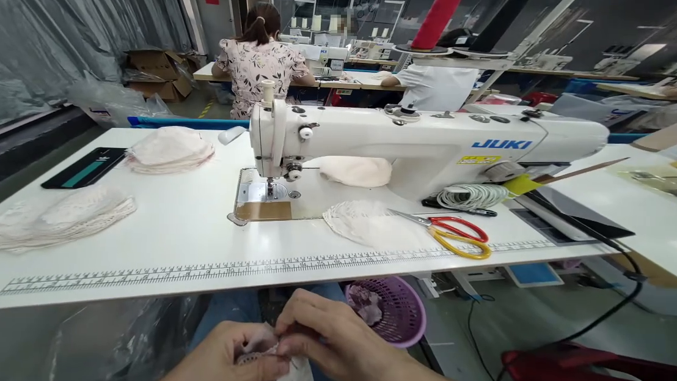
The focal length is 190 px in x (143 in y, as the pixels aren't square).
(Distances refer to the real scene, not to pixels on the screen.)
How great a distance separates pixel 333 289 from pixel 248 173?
40.1 centimetres

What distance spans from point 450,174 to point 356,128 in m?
0.225

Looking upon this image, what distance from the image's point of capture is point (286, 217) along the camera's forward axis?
1.112ft

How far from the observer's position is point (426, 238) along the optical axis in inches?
15.06

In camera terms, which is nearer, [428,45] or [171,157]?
[171,157]

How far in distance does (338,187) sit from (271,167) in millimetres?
185

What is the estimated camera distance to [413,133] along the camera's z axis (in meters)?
0.276

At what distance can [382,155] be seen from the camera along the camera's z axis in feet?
1.020

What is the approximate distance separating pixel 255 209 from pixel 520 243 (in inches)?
19.27

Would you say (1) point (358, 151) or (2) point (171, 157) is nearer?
(1) point (358, 151)

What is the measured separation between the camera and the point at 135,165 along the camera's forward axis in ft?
1.009

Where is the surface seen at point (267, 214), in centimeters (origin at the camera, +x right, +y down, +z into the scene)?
(-12.8, 5.9, 33.1)

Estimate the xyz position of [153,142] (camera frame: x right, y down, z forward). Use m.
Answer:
(-0.383, -0.131, 0.315)

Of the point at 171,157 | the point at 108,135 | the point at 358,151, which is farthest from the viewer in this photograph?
the point at 108,135

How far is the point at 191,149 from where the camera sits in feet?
1.113

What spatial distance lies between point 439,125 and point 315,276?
12.64 inches

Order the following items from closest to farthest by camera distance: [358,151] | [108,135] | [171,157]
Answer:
[358,151] → [171,157] → [108,135]

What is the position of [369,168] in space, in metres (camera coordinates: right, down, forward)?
(0.067, -0.069, 0.471)

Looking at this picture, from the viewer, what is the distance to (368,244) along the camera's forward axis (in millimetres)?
343

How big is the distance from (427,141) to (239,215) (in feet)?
1.091

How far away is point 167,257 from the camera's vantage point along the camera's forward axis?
0.234 metres

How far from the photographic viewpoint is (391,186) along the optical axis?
0.465 metres
